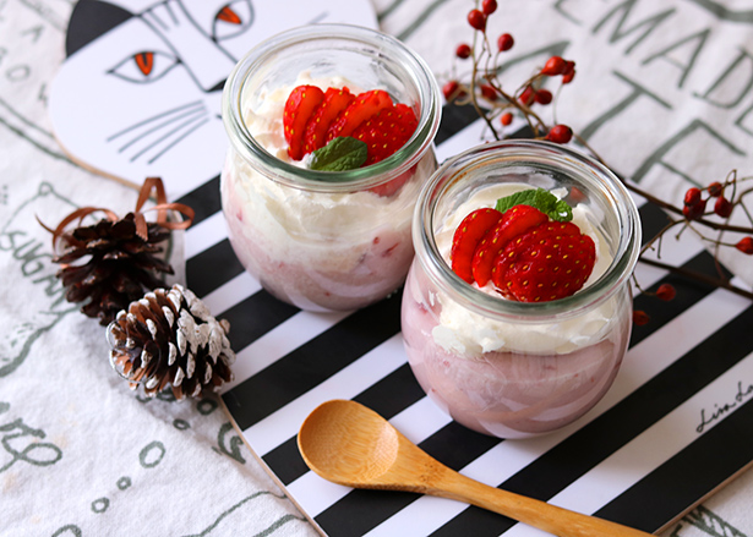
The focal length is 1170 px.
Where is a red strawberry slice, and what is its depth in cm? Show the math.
Pixel: (545, 263)
Edge pixels: (494, 283), (594, 245)
Size in the image = √((594 - 494)² + (283 - 245)²) = 107 px
True size ≈ 3.2 cm
Depth = focal length · true size / size in the image = 1170 · 3.2 / 107 = 35.0 cm
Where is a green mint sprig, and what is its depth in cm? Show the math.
Pixel: (538, 203)
Edge pixels: (497, 199), (572, 209)
Size in the image = √((572 - 497)² + (209 - 199)²) = 76 px
True size ≈ 2.3 cm
Depth = focal length · true size / size in the image = 1170 · 2.3 / 76 = 35.4 cm
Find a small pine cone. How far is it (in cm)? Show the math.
Pixel: (170, 344)
Edge pixels: (109, 325), (232, 363)
Size in the image = √((232 - 109)² + (363 - 325)²) = 129 px
True size ≈ 4.3 cm
Depth = focal length · true size / size in the image = 1170 · 4.3 / 129 = 39.0 cm
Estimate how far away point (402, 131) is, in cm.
37.9
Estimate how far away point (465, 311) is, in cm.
35.3
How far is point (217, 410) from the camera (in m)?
0.414
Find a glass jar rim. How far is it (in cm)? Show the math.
Pixel: (501, 303)
Edge pixels: (413, 225), (638, 240)
Size in the image = √((638 - 413)² + (240 - 225)²) = 225 px
True size ≈ 6.7 cm
Depth = focal length · true size / size in the image = 1170 · 6.7 / 225 = 34.8 cm
